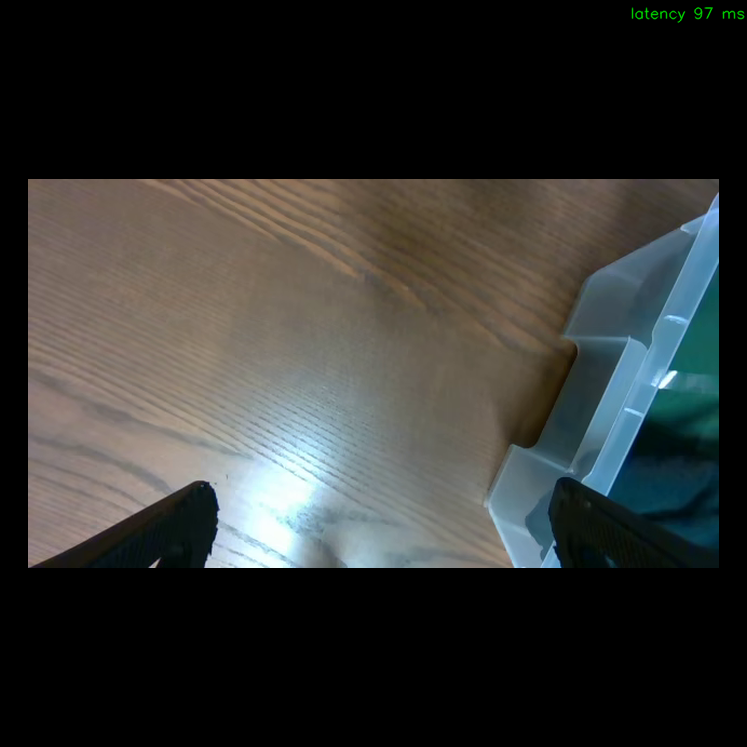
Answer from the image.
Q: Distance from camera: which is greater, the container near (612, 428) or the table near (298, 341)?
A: The table
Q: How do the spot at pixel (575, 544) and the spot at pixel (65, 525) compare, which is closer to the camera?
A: The spot at pixel (575, 544)
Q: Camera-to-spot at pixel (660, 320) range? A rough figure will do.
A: 7 inches
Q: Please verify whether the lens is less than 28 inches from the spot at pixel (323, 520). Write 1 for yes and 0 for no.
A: 1
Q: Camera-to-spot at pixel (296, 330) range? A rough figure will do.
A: 12 inches
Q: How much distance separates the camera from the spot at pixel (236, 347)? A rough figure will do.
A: 12 inches
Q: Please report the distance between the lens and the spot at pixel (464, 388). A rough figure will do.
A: 12 inches
